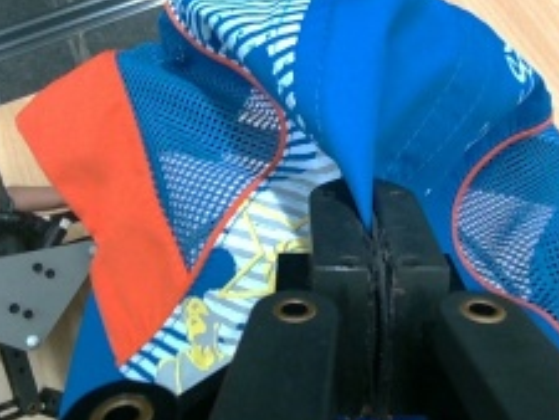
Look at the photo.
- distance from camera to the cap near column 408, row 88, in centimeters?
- 12.4 centimeters
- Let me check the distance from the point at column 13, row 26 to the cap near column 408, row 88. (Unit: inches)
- 52.7 inches
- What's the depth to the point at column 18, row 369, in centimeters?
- 32.0 centimeters
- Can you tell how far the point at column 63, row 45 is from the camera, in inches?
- 49.3 inches
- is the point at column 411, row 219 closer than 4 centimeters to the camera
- no
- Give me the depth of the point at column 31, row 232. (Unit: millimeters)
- 288 millimeters
